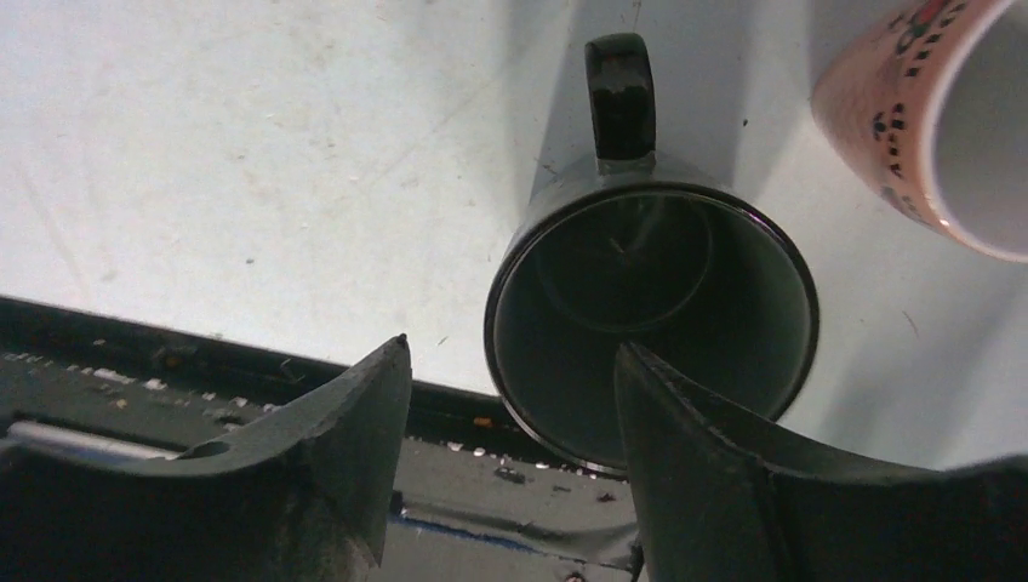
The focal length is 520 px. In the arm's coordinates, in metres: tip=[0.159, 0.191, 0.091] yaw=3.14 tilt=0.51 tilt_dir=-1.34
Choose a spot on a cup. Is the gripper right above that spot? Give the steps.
Cup: at (647, 261)
Where the gripper would land: (514, 343)
Gap right in the picture ≈ 0.046 m
Gap up in the picture ≈ 0.000 m
Picture right, in the arm's axes = (cos(yaw), sin(yaw)) = (cos(3.14), sin(3.14)) = (-1.000, 0.002)
Picture up, in the arm's axes = (-sin(yaw), cos(yaw)) = (-0.002, -1.000)
Move = gap right * picture right + gap up * picture up = 0.046 * (-1.000, 0.002) + 0.000 * (-0.002, -1.000) = (-0.046, 0.000) m
Goal = tip + move = (0.159, 0.191) + (-0.046, 0.000) = (0.113, 0.191) m
Distance to move = sqrt((-0.046)^2 + 0.000^2) = 0.046 m
Lined up (within 0.02 m)? 0.046 >= 0.02, so no
